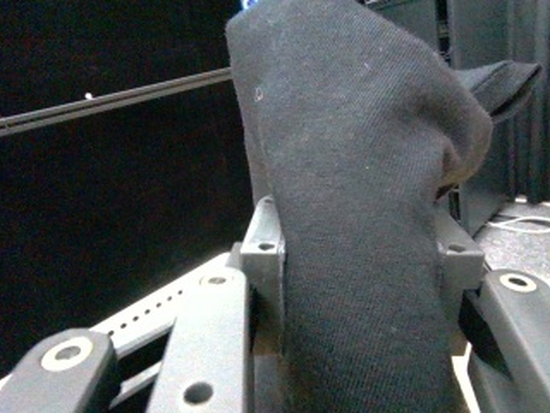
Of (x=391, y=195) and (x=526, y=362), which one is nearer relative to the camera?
(x=526, y=362)

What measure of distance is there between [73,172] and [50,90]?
21.8cm

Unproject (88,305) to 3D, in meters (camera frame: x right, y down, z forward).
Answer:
(-0.554, 0.296, 1.164)

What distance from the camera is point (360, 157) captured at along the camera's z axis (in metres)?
0.076

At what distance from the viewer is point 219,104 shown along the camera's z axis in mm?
1318

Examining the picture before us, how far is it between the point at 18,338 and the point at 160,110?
0.744m

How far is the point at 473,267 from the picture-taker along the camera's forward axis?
0.245 feet

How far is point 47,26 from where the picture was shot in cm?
99.3

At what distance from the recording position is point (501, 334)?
6.1 cm

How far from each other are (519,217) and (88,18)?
204.0 cm

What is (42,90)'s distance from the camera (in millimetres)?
1000

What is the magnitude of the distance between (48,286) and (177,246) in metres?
0.379

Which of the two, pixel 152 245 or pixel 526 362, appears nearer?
pixel 526 362

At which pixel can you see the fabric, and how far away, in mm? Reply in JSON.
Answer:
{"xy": [356, 214], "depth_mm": 74}

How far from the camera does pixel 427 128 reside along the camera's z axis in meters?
0.081

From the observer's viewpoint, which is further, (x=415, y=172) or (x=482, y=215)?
(x=482, y=215)

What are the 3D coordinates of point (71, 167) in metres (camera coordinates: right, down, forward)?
(-0.551, -0.105, 1.065)

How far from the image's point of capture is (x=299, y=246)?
0.251 ft
